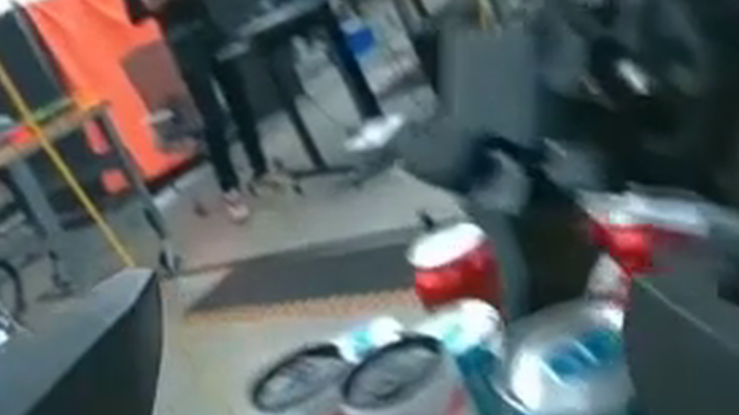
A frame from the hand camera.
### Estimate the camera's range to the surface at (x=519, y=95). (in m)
0.275 m or so.

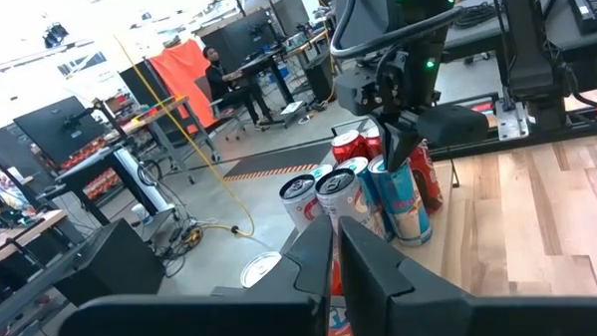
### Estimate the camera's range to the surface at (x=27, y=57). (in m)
4.584 m or so.

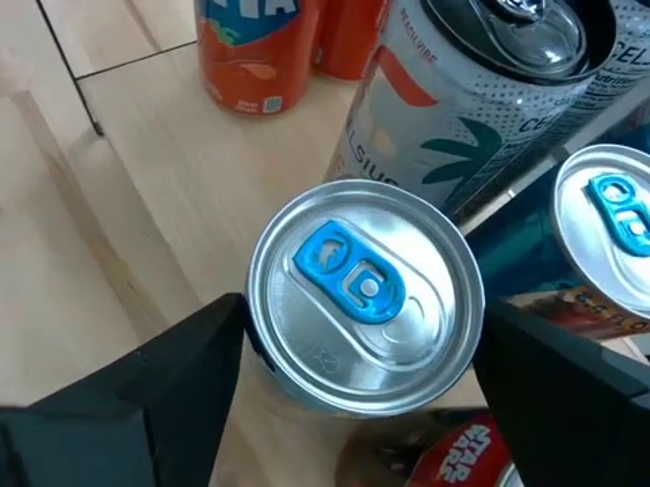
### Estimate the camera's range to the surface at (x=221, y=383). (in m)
0.087 m or so.

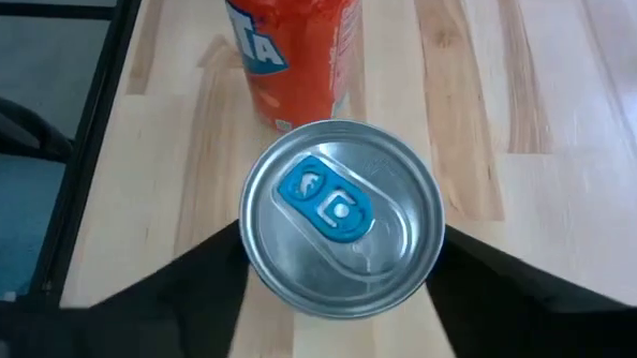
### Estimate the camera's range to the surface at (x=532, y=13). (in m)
0.289 m or so.

